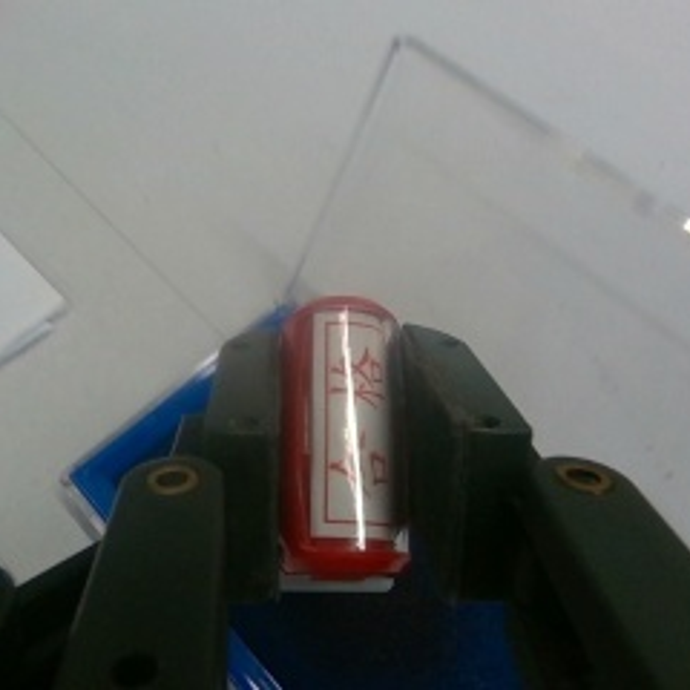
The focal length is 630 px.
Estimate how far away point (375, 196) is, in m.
0.24
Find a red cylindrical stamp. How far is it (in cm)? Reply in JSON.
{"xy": [340, 524], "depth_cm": 9.0}
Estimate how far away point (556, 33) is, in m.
0.28
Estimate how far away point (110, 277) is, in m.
0.22
